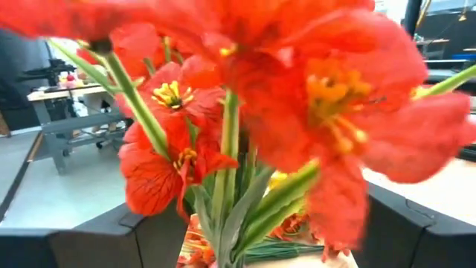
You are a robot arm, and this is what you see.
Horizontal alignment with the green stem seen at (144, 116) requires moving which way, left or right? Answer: left
